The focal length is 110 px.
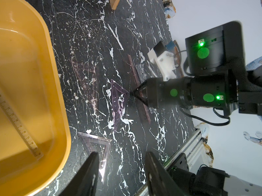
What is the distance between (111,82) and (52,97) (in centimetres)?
14.4

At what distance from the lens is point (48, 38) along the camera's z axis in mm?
151

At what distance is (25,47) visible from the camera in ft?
0.583

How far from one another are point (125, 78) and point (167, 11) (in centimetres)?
50.4

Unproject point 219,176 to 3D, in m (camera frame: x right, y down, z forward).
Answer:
(0.231, 0.191, 0.310)

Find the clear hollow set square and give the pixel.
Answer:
(105, 156)

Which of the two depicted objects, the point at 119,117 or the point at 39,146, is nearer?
the point at 39,146

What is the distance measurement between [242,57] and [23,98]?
0.341 m

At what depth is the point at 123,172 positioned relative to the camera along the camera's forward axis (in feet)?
0.899

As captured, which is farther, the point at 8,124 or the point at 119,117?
the point at 119,117

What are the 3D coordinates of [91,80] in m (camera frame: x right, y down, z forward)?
(-0.094, -0.039, 0.254)

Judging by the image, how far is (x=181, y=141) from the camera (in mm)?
467

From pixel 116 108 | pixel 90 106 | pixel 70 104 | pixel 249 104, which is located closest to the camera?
pixel 249 104

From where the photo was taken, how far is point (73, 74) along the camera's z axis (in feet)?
0.749

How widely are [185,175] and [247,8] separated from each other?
0.566m

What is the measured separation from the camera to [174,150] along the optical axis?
0.425m

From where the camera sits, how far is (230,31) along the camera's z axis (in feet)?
0.548

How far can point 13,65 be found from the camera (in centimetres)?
16.5
